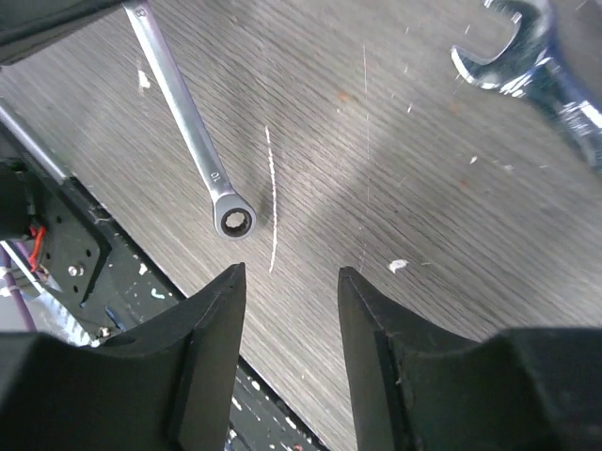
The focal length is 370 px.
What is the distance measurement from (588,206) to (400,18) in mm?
105

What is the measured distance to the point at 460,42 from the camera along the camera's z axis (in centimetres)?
14.6

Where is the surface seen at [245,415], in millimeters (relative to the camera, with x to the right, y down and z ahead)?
(-33, 122, 240)

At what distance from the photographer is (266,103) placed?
192 mm

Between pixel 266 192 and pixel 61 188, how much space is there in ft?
0.623

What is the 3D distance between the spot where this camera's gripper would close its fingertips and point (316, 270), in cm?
4.9

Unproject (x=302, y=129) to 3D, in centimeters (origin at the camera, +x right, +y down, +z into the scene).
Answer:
(0.3, -5.0, 18.5)

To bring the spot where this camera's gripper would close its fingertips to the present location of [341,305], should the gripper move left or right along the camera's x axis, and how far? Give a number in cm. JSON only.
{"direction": "right", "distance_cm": 2.0}

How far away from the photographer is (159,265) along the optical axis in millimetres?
254

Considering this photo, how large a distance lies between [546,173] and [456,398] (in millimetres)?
127

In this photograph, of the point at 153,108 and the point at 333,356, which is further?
the point at 153,108

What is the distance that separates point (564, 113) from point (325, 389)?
17.2 centimetres

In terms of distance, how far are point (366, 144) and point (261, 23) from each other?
0.082 metres

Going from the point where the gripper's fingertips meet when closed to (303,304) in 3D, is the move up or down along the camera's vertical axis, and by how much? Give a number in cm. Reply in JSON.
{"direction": "down", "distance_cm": 2.4}

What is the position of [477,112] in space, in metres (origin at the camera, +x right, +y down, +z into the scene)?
(0.073, -0.047, 0.147)

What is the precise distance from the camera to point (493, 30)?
0.459 feet

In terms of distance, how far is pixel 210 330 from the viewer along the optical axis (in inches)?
3.61

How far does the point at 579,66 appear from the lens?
12.9 centimetres

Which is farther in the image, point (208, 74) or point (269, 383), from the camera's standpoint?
point (269, 383)

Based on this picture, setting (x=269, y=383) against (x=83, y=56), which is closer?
(x=269, y=383)

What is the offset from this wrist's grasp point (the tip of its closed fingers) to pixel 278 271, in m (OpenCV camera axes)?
(-0.007, 0.005, 0.059)

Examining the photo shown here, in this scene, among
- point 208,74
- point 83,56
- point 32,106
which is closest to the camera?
point 208,74

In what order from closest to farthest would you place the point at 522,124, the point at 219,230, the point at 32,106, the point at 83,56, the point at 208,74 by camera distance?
the point at 522,124
the point at 219,230
the point at 208,74
the point at 83,56
the point at 32,106

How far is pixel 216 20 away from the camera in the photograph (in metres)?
0.197

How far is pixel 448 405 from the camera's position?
0.164ft

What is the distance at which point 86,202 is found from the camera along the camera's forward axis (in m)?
0.279

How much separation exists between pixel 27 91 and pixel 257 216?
233 millimetres
